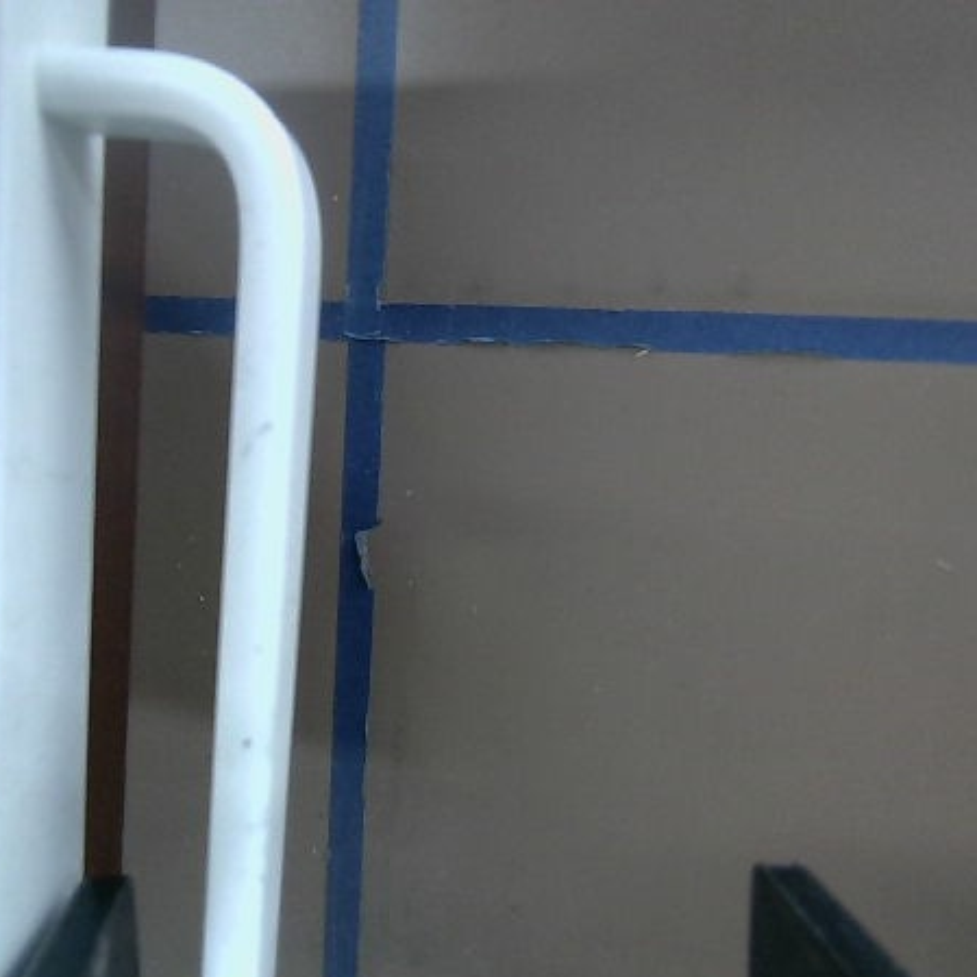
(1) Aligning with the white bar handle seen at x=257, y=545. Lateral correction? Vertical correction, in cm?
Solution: left by 2.3, up by 6.1
